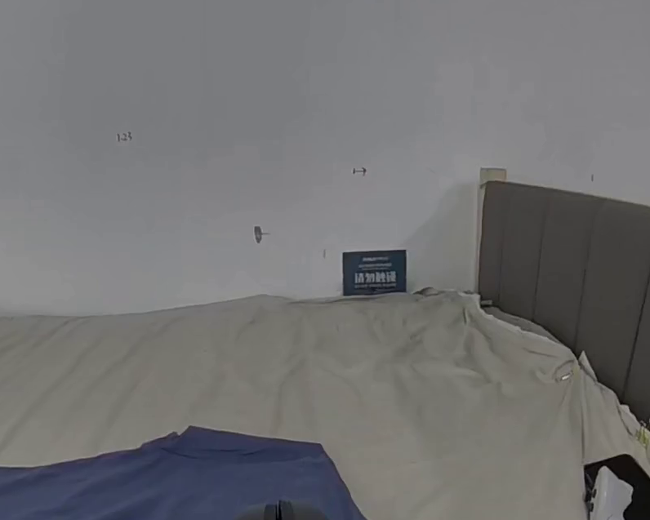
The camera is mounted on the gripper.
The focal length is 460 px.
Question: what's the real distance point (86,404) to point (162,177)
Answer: Close to 67.7 centimetres.

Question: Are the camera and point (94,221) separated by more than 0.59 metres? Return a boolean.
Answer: True

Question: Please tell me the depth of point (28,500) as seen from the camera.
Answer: Close to 42.3 centimetres.

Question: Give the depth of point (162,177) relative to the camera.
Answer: That's 116.2 centimetres.

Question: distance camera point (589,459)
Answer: It's about 48.7 centimetres away.

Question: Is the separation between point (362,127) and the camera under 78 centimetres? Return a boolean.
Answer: False

